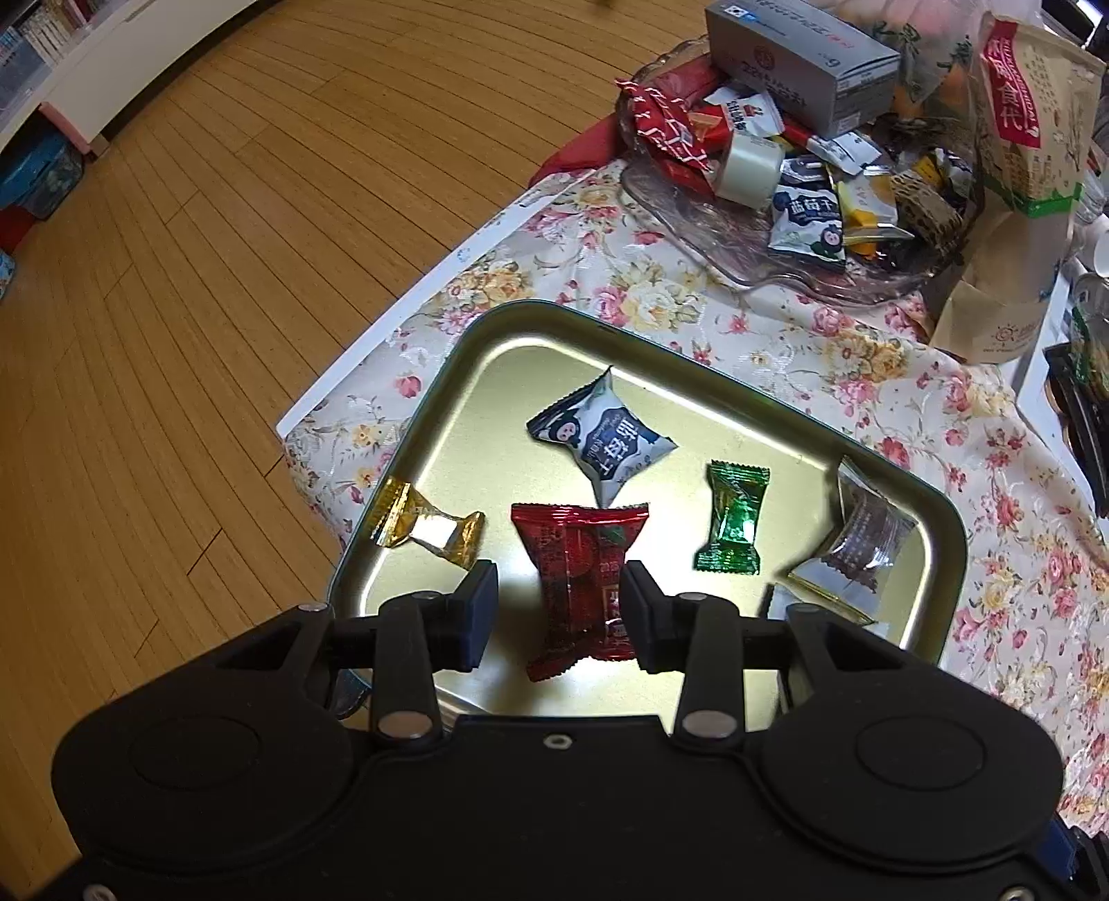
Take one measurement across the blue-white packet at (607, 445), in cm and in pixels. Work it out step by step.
True size ≈ 5.1 cm
Opposite edges: (564, 398), (634, 475)
Size in the image = √((634 − 564)² + (475 − 398)²) = 104 px
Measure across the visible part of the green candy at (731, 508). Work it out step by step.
True size ≈ 5.6 cm
Opposite edges: (725, 572), (737, 463)
Size in the image = √((737 − 725)² + (572 − 463)²) = 110 px
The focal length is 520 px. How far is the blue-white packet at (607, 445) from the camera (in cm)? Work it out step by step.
Depth = focal length × true size / size in the image = 520 × 5.1 / 104 = 25.5 cm
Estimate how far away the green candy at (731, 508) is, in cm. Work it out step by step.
Depth = focal length × true size / size in the image = 520 × 5.6 / 110 = 26.5 cm
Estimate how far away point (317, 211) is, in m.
0.68
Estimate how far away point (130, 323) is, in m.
0.66
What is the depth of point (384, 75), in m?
0.75
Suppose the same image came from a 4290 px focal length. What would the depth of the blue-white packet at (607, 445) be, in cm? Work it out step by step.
Depth = focal length × true size / size in the image = 4290 × 5.1 / 104 = 210.4 cm
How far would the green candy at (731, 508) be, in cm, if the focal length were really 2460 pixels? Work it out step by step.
Depth = focal length × true size / size in the image = 2460 × 5.6 / 110 = 125.2 cm
